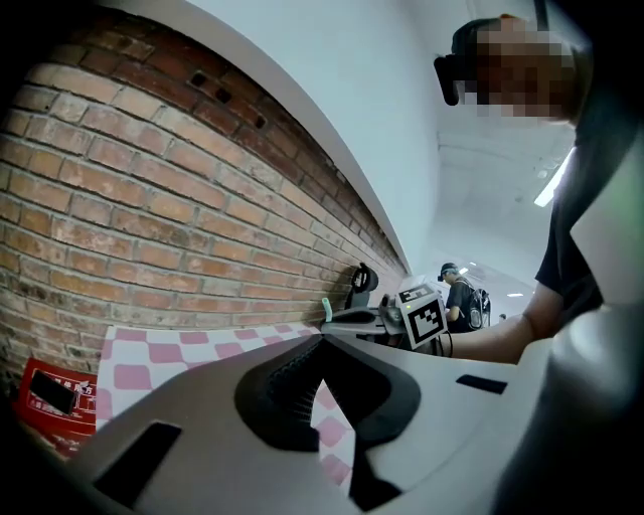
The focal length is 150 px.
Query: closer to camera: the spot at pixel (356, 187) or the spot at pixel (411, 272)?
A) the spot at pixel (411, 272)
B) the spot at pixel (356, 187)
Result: B)
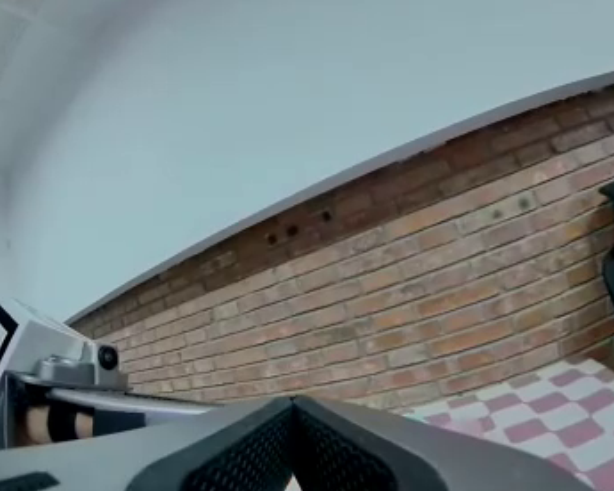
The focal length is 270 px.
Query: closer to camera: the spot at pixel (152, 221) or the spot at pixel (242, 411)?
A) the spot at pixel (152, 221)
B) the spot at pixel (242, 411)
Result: B)
